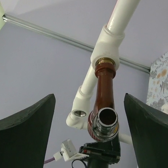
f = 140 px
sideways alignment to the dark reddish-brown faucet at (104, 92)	right by 0.017 m
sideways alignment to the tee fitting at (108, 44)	right by 0.026 m
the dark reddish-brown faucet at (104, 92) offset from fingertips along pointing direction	0.006 m
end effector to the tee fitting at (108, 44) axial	0.076 m
